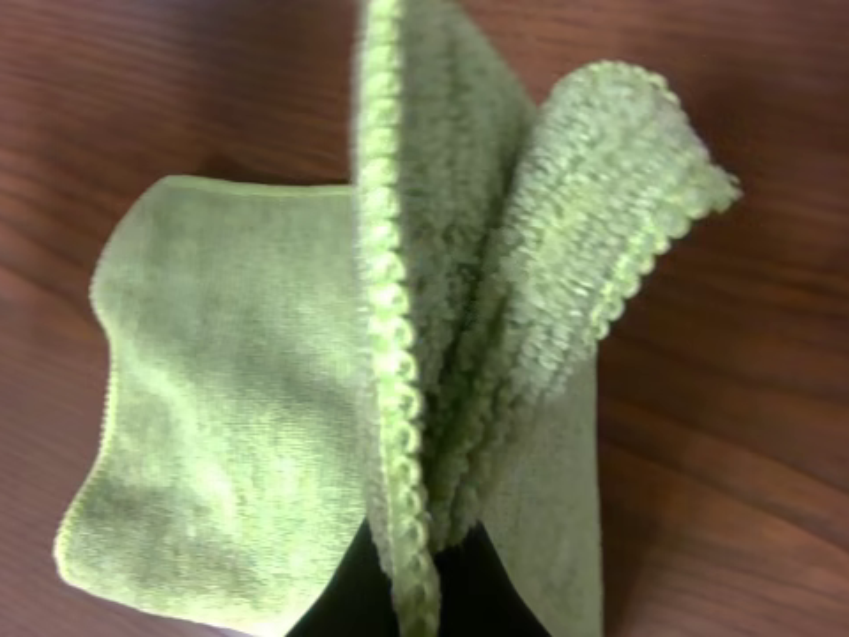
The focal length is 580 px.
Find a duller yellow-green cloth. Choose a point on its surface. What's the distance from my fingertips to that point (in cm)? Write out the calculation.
Where the fingertips would meet: pixel (416, 527), depth ≈ 9.5 cm
Duller yellow-green cloth: pixel (413, 399), depth ≈ 7.8 cm
Ahead = object depth - fingertip depth = 7.8 - 9.5 = -1.7 cm
Right of the fingertips ≈ 0.0 cm
Down from the fingertips ≈ -2.4 cm
Total distance = √(ahead² + right² + down²) = √((-1.7)² + 0.0² + (-2.4)²) = 2.9 cm
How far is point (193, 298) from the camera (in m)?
0.210
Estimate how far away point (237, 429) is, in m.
0.197
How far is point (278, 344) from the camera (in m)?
0.201
